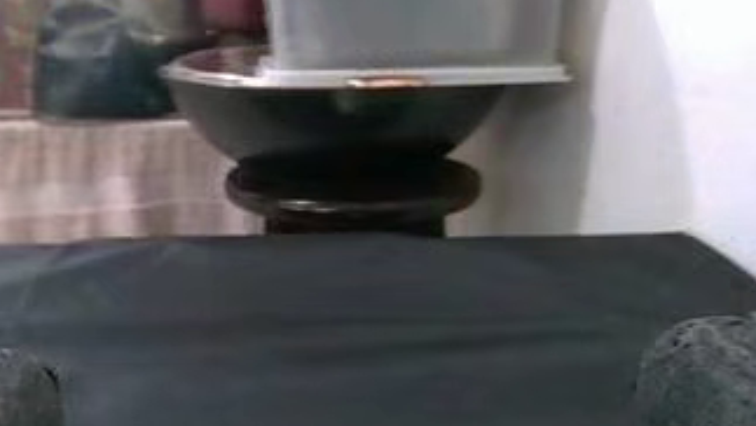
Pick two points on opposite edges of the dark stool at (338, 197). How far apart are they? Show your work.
Actual span ≈ 23.7 cm
Opposite edges: (230, 197), (476, 197)
Span in pixels = 476 − 230 = 246 px
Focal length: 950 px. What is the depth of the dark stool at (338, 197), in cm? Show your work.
Depth = focal length × actual span / span in pixels = 950 × 23.7 / 246 = 91.5 cm
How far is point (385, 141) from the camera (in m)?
0.88
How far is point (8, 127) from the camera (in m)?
1.20
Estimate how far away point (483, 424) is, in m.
0.44
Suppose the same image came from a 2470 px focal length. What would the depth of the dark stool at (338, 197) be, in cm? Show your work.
Depth = focal length × actual span / span in pixels = 2470 × 23.7 / 246 = 238.0 cm
